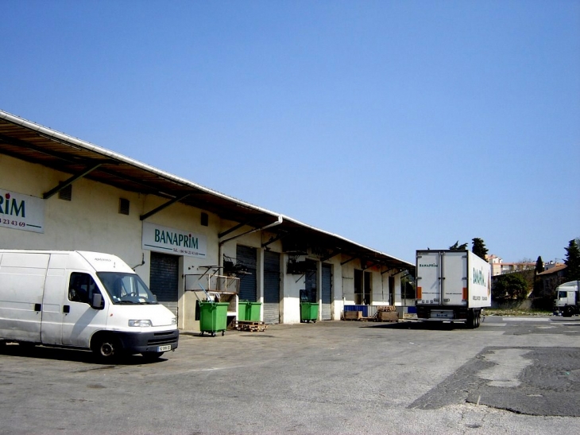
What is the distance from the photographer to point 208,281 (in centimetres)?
2098

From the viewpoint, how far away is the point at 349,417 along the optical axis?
7.03m

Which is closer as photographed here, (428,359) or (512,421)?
(512,421)

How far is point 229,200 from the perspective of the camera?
20.3m

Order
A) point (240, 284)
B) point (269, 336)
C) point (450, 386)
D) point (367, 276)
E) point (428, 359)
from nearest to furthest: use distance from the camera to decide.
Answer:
point (450, 386), point (428, 359), point (269, 336), point (240, 284), point (367, 276)

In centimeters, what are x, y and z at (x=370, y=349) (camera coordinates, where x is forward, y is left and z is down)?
(1569, -219, 357)

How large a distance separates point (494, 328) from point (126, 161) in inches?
802

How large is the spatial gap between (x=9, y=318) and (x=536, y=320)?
3679 cm

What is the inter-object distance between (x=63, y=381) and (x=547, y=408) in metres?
7.05

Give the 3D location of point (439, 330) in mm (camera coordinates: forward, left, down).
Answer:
(25891, -6699, 5046)

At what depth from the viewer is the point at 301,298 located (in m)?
32.1

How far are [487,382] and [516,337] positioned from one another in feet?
39.8

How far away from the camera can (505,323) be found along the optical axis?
3400 centimetres

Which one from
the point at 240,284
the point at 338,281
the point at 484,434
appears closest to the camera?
the point at 484,434

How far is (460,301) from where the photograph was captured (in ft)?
81.9

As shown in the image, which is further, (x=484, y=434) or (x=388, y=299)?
(x=388, y=299)

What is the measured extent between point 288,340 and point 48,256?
28.3 feet

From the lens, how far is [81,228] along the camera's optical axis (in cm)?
1639

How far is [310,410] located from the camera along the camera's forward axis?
7336 millimetres

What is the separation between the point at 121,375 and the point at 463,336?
14651 millimetres

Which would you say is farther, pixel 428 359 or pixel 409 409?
pixel 428 359

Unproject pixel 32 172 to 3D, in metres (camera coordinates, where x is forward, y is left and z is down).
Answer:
(14.80, 6.57, -1.14)

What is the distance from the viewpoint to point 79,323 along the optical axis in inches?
457
